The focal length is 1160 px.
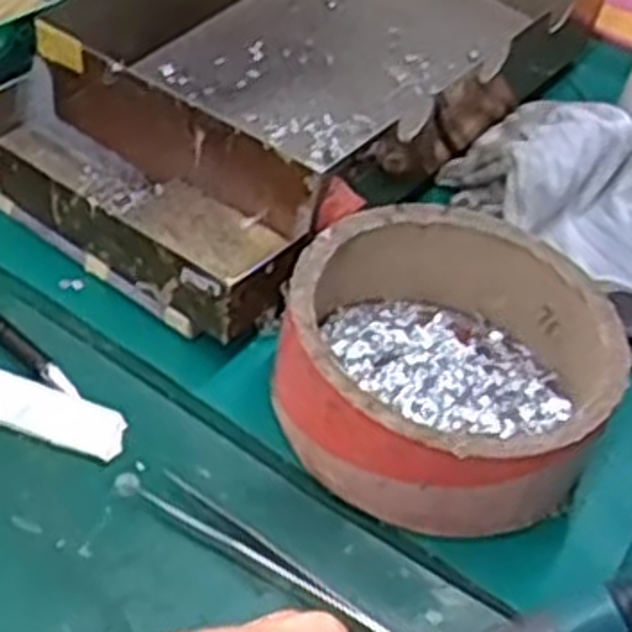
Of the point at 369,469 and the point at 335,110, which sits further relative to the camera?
the point at 335,110

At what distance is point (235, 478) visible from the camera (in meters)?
0.435

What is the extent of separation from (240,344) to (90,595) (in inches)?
4.81

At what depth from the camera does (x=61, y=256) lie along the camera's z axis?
19.33 inches

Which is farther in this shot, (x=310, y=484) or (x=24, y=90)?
(x=24, y=90)

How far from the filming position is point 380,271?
498mm

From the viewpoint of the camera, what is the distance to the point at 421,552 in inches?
16.84

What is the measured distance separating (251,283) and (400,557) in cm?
11.8

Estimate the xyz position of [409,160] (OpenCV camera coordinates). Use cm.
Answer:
(4.4, -7.4, 55.2)

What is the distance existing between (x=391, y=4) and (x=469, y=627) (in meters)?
0.367

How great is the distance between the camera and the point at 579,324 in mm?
461

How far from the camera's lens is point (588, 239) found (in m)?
0.541

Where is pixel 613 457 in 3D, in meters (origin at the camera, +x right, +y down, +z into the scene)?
(0.114, 0.054, 0.470)

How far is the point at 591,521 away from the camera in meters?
0.447

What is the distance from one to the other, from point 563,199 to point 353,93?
12.8 centimetres

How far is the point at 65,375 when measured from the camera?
0.449 metres

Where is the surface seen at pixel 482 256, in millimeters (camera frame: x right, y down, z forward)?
(67, -25, 480)

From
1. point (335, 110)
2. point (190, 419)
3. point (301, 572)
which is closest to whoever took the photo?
point (301, 572)

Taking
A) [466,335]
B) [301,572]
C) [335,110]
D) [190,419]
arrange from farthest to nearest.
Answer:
[335,110]
[466,335]
[190,419]
[301,572]

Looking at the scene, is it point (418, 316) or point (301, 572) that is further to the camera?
point (418, 316)

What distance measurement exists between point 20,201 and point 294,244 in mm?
123

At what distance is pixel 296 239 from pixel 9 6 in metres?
0.180

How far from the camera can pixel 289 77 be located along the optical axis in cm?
58.5
